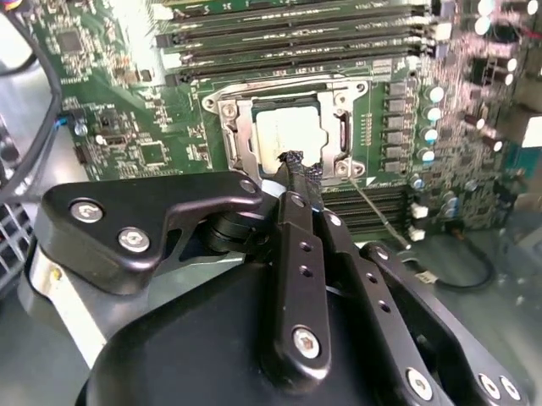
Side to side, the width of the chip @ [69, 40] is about 12 mm.
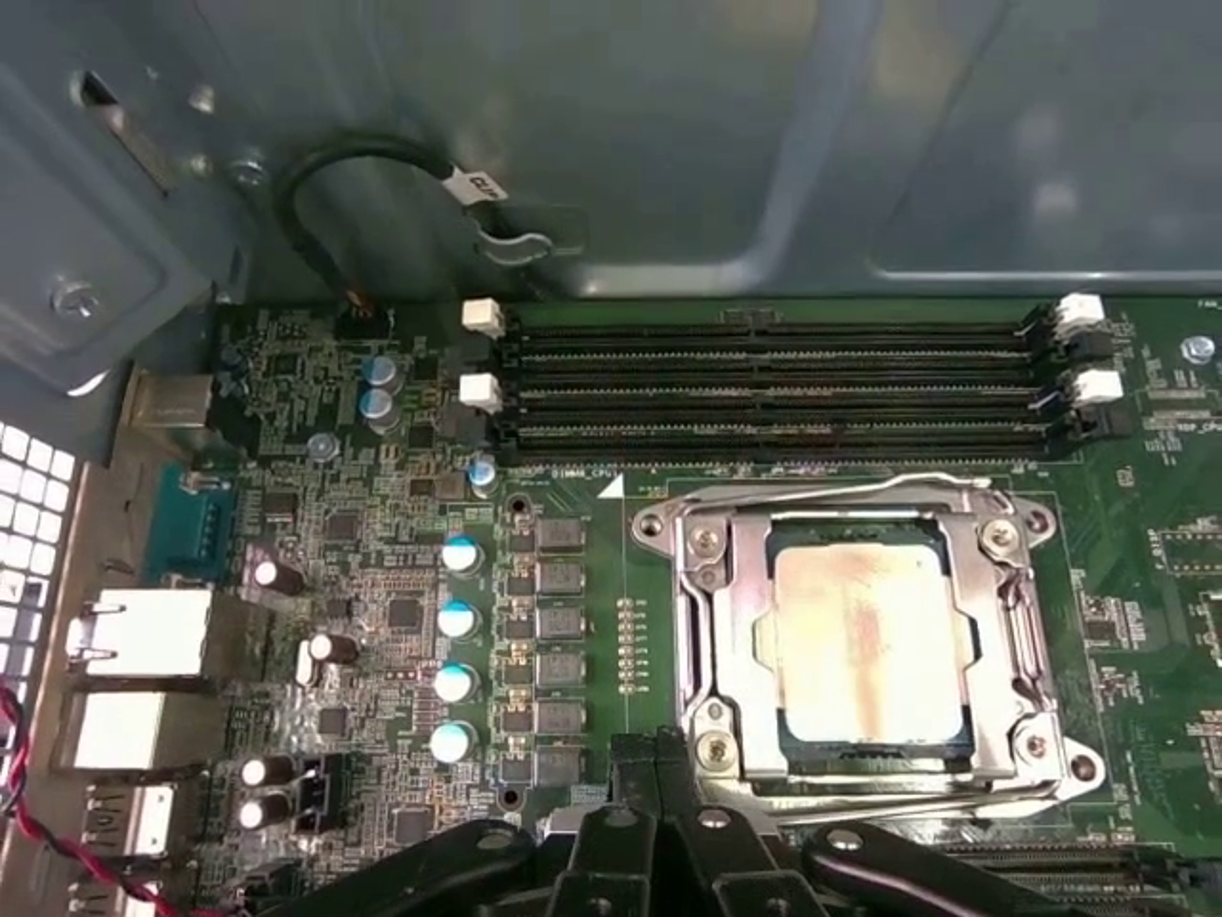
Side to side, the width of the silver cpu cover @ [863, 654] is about 83 mm.
